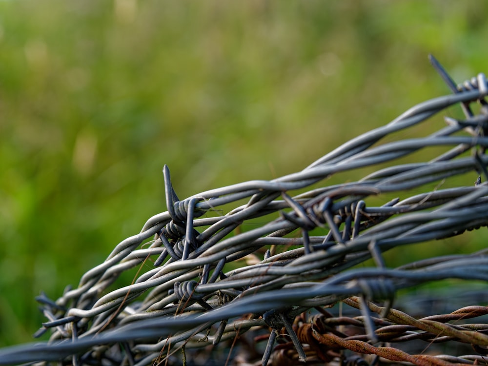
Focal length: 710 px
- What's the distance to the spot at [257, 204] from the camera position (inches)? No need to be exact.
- 12 in, roughly.
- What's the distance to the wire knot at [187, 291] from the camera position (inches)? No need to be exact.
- 12 in, roughly.
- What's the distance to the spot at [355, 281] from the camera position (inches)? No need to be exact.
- 11 in, roughly.
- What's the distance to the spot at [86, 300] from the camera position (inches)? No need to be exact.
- 15 in, roughly.
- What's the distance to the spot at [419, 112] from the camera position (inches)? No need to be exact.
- 11 in, roughly.
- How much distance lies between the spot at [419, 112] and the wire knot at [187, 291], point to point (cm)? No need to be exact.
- Estimated: 13 cm.
